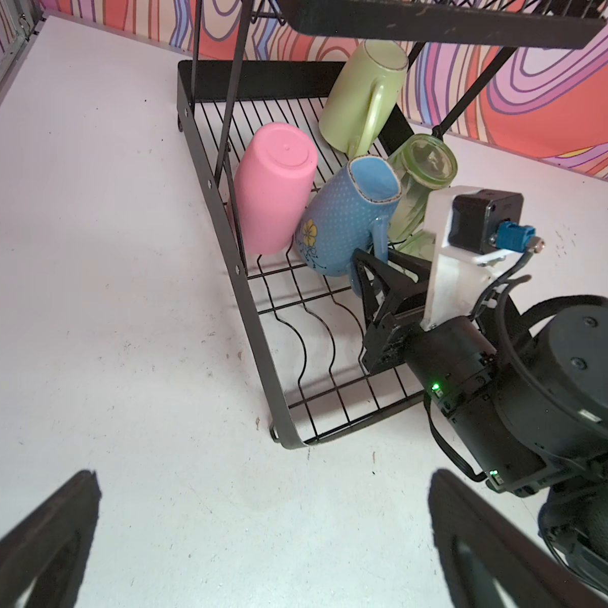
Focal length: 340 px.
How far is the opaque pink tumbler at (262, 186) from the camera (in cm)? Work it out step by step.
True size ≈ 7.0 cm
Endpoints: (234, 176), (306, 203)
Size in pixels = sqrt((306 - 234)^2 + (203 - 176)^2) = 77 px
Distance from the camera = focal length * true size / size in pixels = 340 * 7.0 / 77 = 30.9 cm
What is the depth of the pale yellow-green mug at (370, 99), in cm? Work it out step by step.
True size ≈ 7.4 cm
Endpoints: (336, 80), (391, 110)
Size in pixels = sqrt((391 - 336)^2 + (110 - 80)^2) = 63 px
Distance from the camera = focal length * true size / size in pixels = 340 * 7.4 / 63 = 39.9 cm
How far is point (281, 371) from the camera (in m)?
0.331
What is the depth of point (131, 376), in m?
0.315
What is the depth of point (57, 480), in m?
0.273
